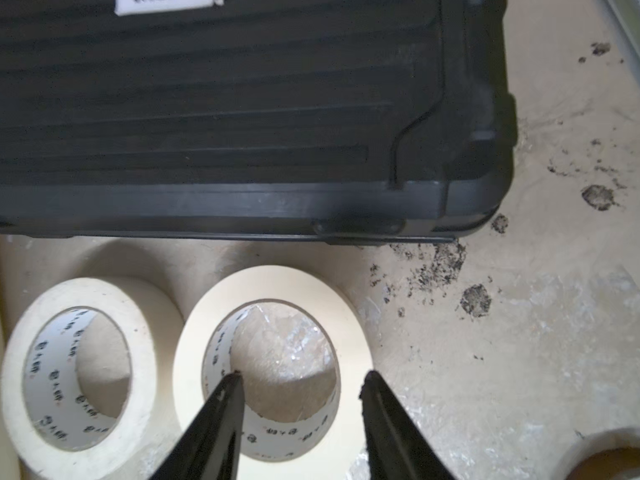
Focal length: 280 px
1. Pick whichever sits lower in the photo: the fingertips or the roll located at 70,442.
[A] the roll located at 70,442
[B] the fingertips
A
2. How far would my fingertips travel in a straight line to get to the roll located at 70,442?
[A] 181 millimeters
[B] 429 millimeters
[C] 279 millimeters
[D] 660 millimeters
A
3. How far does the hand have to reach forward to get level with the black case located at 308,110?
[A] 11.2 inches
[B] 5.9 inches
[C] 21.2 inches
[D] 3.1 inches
D
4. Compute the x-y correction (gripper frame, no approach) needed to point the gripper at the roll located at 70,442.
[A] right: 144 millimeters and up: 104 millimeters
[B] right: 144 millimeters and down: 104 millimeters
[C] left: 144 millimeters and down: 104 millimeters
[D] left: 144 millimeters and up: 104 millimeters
C
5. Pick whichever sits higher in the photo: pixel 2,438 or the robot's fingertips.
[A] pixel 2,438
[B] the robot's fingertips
B
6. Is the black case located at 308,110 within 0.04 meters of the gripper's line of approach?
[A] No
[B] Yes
A
